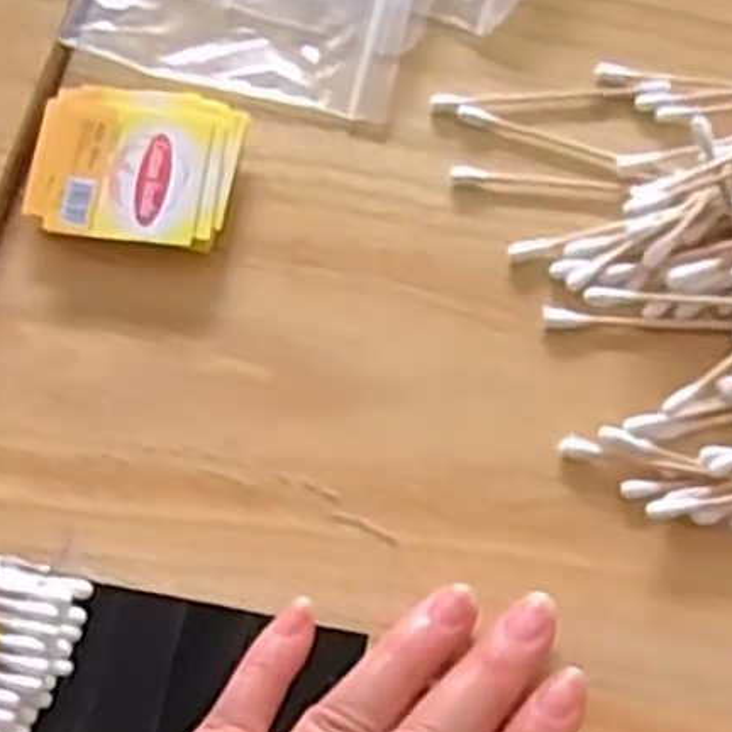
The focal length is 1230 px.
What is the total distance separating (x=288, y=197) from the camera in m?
0.358

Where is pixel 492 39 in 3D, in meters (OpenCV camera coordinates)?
(0.039, -0.100, 0.377)

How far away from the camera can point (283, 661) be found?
0.304 m

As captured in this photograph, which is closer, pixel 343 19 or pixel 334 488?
pixel 334 488

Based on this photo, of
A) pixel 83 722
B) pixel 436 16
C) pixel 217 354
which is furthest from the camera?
pixel 436 16

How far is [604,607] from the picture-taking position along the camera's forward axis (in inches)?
12.56

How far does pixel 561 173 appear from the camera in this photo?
0.358 meters

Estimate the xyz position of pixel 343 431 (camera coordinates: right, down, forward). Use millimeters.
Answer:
(-6, 18, 333)

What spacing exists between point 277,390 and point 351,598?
6.1cm

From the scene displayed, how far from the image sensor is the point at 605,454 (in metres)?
0.328

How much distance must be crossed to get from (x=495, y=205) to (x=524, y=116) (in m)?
0.033

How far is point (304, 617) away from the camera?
308 millimetres

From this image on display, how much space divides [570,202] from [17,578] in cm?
18.5

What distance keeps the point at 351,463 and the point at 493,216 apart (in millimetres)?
84

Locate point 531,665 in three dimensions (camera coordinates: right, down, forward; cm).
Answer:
(4.0, 7.3, 30.0)

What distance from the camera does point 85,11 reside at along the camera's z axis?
377mm

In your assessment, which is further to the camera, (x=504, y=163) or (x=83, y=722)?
(x=504, y=163)

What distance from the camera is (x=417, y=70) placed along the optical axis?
37.0 cm

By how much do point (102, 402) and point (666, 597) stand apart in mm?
159

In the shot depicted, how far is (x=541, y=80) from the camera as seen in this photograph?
0.374 m

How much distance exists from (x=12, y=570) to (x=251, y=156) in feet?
0.446

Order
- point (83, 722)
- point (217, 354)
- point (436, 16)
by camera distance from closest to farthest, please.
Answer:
point (83, 722), point (217, 354), point (436, 16)

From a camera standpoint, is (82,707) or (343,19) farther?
(343,19)
